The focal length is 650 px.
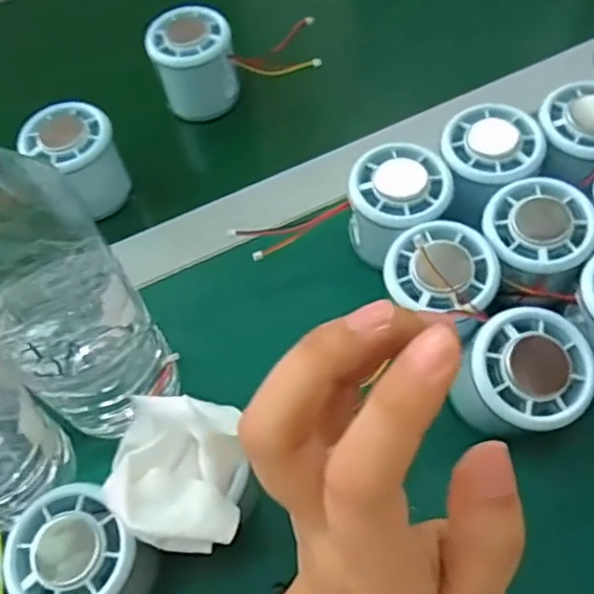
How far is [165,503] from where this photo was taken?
0.274 m

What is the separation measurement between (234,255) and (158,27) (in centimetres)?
18.2

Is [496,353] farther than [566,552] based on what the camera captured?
No

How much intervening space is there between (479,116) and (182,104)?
0.696 feet

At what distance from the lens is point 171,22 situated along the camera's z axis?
0.448 metres

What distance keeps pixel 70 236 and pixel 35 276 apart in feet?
0.061

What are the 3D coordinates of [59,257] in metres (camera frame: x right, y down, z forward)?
(-0.085, -0.014, 0.229)

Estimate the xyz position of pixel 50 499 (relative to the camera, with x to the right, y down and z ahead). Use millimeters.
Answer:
(-112, 92, 294)

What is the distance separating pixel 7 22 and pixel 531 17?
81.7cm

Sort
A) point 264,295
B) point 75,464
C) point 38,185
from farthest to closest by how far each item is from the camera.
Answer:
point 264,295 > point 75,464 > point 38,185

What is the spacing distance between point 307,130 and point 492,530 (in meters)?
1.096

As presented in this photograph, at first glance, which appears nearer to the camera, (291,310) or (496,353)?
(496,353)

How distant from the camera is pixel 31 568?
281 millimetres

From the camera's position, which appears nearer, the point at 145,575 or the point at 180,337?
the point at 145,575

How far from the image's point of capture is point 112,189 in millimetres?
432

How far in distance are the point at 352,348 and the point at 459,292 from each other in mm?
175

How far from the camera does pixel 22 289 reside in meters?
0.226

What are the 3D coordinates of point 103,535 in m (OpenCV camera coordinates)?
(-0.085, 0.105, 0.285)

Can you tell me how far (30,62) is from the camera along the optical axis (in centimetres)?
65.9

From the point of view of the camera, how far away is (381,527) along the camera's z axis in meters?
0.159

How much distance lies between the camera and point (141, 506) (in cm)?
27.1

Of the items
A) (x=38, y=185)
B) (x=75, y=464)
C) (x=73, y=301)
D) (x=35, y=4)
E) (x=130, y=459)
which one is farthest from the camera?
(x=35, y=4)

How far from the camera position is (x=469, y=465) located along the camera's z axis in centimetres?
18.0
